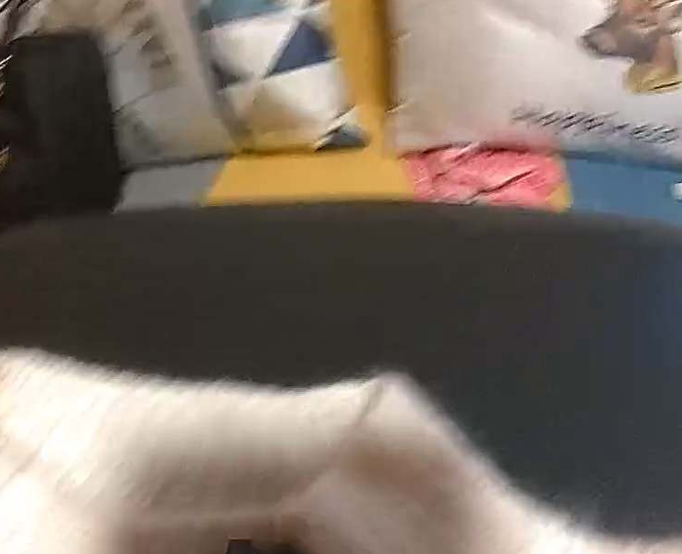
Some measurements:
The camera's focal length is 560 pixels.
Query: Camera distance of the surface at column 101, row 143?
A) 40.2 cm
B) 59.4 cm
C) 87.7 cm
D) 129.6 cm
Result: B
Query: I'm checking: the surface at column 458, row 171 further than 31 cm from the camera?
A) No
B) Yes
Result: B
Query: the surface at column 467, row 179 further from lens than the surface at column 221, row 491
A) Yes
B) No
Result: A
Query: Report the point-to-point distance between the surface at column 221, row 491 and the surface at column 16, row 181.
A) 34.0 cm
B) 58.3 cm
Result: B
Query: Compare the surface at column 16, row 181 with the surface at column 668, row 190: which one is closer to the camera?
A) the surface at column 668, row 190
B) the surface at column 16, row 181
Result: A
Query: Estimate how far from the lens the surface at column 68, row 32 is.
A) 55.0 cm
B) 106.7 cm
C) 28.3 cm
D) 207.1 cm
Result: A
